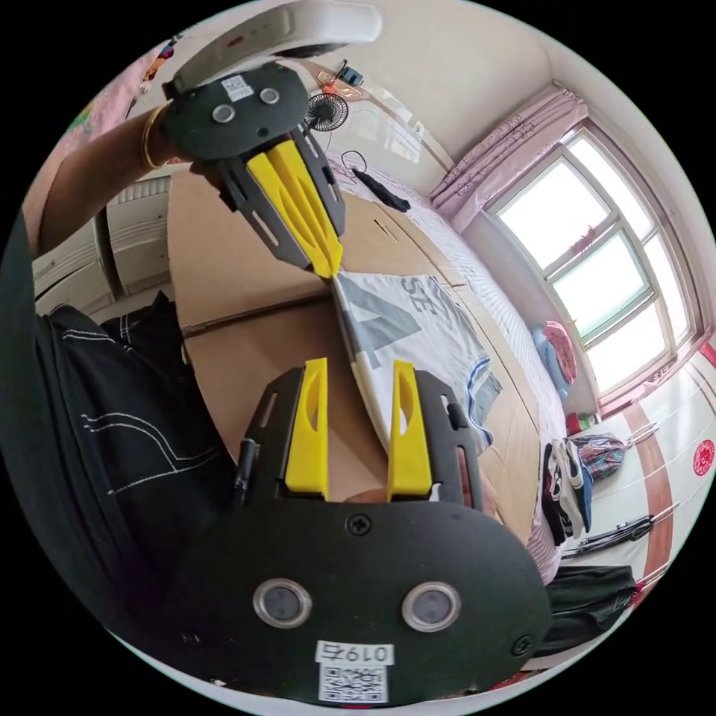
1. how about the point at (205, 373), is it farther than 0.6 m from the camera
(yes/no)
No
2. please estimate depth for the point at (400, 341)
49 cm
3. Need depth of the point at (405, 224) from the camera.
120 cm
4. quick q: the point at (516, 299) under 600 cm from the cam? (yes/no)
Yes
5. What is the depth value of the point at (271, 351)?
33 cm
